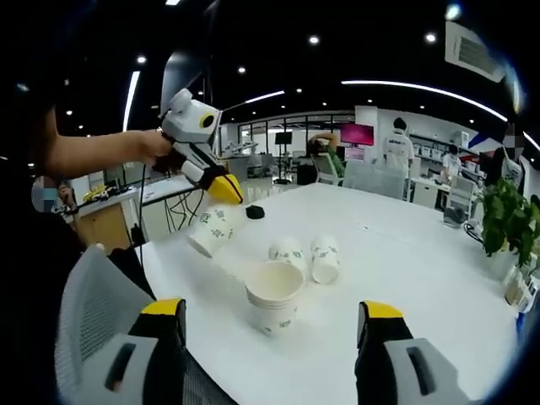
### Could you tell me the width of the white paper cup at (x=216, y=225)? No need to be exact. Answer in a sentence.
The real width of the white paper cup at (x=216, y=225) is roughly 5 cm.

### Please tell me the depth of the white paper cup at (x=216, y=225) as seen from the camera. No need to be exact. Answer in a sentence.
From the look of it, the white paper cup at (x=216, y=225) is 24 cm from the camera.

